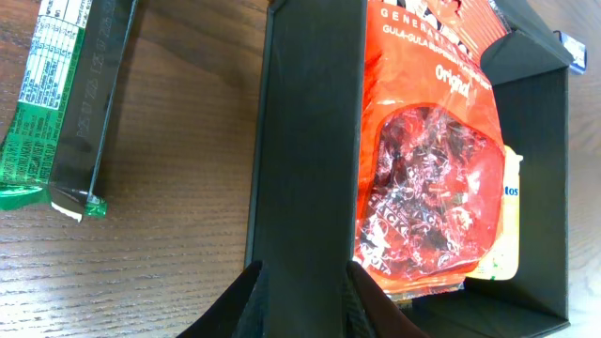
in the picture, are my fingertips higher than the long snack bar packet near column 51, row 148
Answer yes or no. No.
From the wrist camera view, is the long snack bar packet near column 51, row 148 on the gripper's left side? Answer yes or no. Yes
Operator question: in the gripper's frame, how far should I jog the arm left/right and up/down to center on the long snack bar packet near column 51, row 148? Move the gripper 91 millimeters to the left and 31 millimeters up.
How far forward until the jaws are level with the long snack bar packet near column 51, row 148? 31 millimeters along the approach axis.
